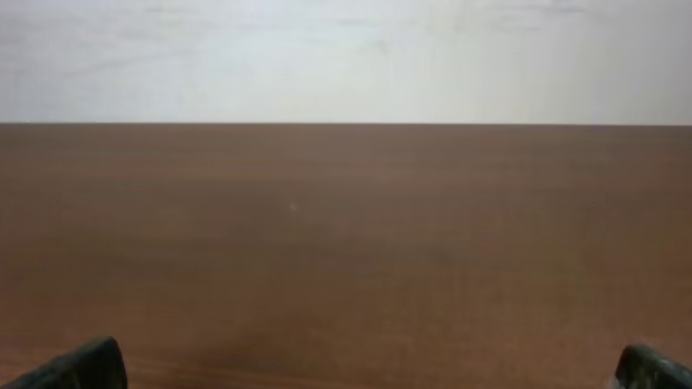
point (366,310) camera range: 35.1 cm
viewer distance to point (456,89): 59.0 cm
point (120,343) depth estimate: 34.4 cm
farther of point (280,244) and point (62,206): Point (62,206)
depth of point (621,137): 55.0 cm
depth at point (343,347): 32.4 cm
